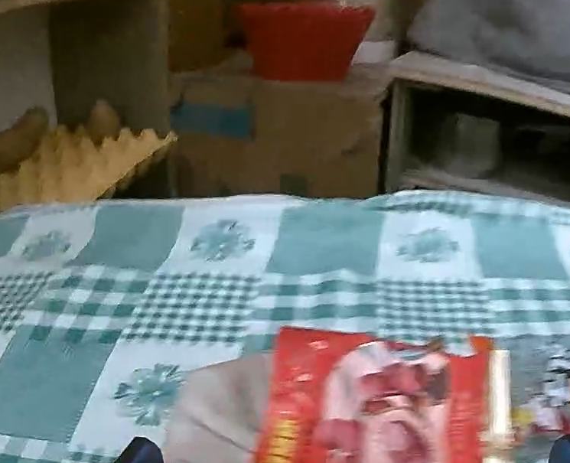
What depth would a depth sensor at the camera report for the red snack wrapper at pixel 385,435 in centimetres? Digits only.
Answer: 15.2
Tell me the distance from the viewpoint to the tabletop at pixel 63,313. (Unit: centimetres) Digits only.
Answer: 30.0
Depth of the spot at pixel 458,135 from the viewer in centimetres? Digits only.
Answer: 81.4
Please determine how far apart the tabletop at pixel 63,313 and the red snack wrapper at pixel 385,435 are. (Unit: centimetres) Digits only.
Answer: 24.2
